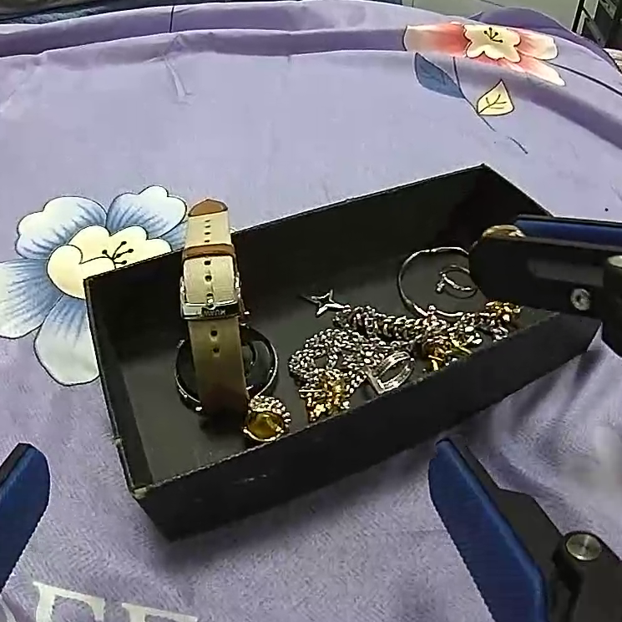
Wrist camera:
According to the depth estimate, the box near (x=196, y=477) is 13 centimeters from the camera.
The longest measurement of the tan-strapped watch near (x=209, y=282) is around 8 centimeters.
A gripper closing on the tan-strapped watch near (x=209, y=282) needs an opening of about 2 centimeters.
